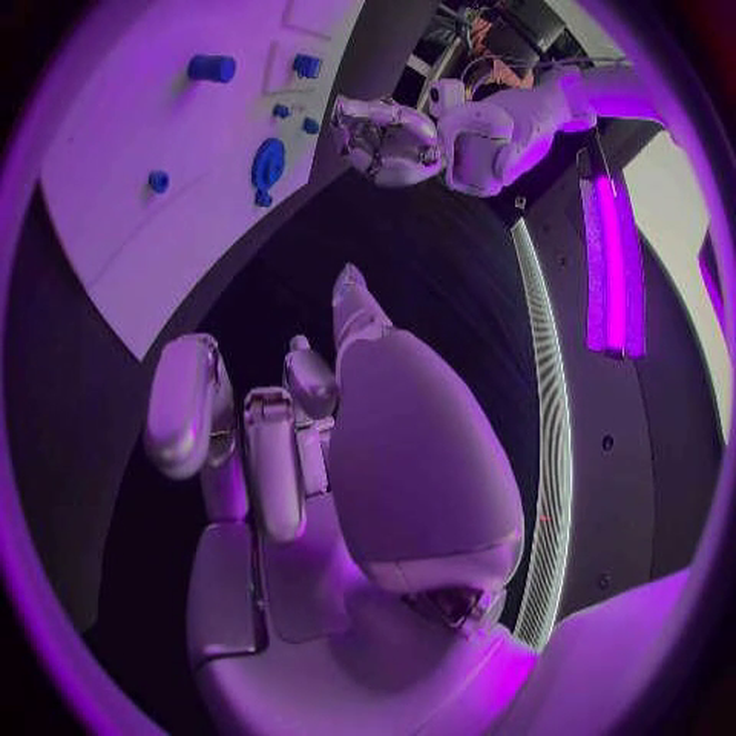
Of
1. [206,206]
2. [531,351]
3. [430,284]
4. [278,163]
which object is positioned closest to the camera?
[206,206]

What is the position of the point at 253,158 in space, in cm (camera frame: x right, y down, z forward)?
(-13.6, -21.2, 19.0)

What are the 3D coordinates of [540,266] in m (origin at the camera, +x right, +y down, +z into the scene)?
(1.989, -0.904, 1.687)

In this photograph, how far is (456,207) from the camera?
157.0 cm

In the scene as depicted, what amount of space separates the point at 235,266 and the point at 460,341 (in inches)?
39.41

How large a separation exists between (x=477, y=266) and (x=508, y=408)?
870mm

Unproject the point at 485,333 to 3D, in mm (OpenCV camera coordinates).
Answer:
(743, -163, 1111)

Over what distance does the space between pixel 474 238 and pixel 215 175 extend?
6.260 ft

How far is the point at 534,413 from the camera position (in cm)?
114.0

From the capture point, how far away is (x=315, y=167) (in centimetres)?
36.7

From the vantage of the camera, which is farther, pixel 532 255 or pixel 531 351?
pixel 532 255

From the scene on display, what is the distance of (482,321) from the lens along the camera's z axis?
113.1 centimetres

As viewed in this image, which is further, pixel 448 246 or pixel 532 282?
pixel 532 282

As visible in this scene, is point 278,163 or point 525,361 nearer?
point 278,163

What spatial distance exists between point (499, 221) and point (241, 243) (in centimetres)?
304.5

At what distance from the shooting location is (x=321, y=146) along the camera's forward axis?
327 millimetres

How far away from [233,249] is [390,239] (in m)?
0.92

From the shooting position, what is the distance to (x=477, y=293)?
1212 mm

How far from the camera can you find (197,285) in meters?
0.22

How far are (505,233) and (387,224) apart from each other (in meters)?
2.09

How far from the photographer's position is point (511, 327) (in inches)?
51.08

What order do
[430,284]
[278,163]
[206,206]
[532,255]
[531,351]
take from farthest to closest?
[532,255] → [531,351] → [430,284] → [278,163] → [206,206]

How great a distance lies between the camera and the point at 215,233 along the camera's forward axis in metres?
0.20
